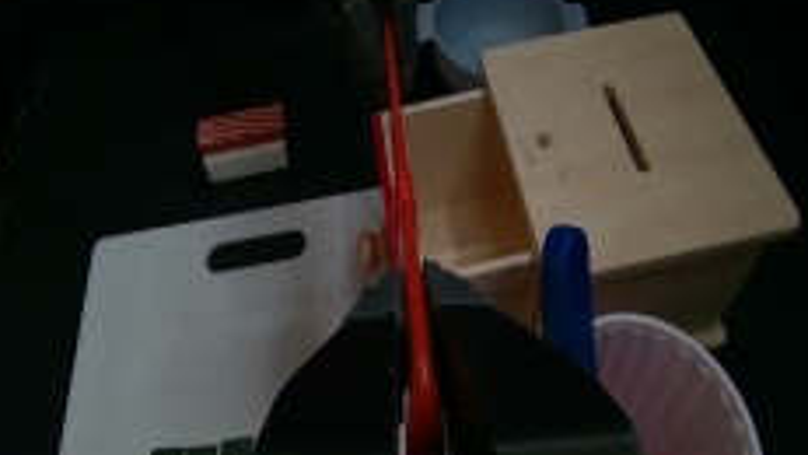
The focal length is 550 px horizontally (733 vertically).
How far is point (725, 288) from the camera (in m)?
0.352
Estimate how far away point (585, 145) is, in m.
0.348
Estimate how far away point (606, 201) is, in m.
0.327
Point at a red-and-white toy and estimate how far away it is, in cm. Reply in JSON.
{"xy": [246, 138], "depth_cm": 47.4}
